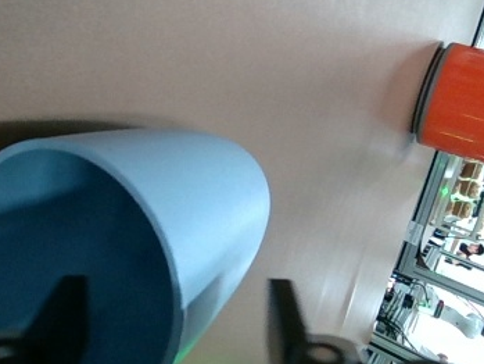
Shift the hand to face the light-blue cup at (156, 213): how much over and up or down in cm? The move is 0.4 centimetres left and 4.1 centimetres up.
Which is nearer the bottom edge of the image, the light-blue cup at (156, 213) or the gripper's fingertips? The gripper's fingertips are closer to the bottom edge than the light-blue cup at (156, 213).
